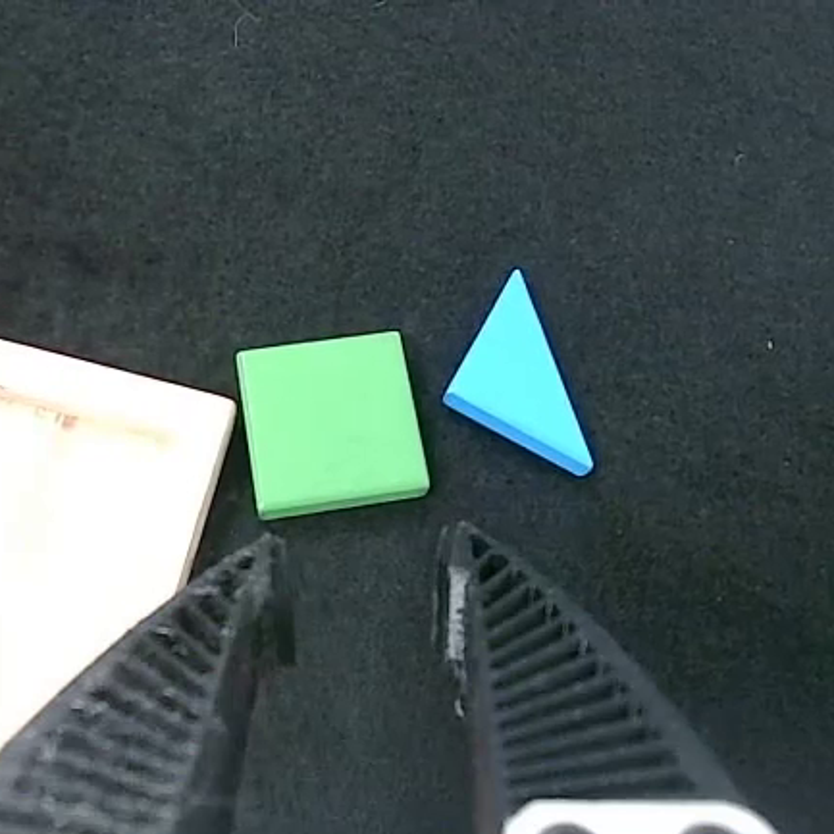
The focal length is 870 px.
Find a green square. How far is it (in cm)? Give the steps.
Position in the image: (330, 422)
Edges: (246, 436), (414, 411)
Size in the image = √((414 − 246)² + (436 − 411)²) = 170 px
Real size ≈ 3.5 cm
Depth = focal length × real size / size in the image = 870 × 3.5 / 170 = 17.9 cm
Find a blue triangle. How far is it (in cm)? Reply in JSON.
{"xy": [507, 386], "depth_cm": 18.5}
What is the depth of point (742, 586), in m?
0.183
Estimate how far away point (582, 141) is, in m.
0.216
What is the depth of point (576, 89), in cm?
22.1
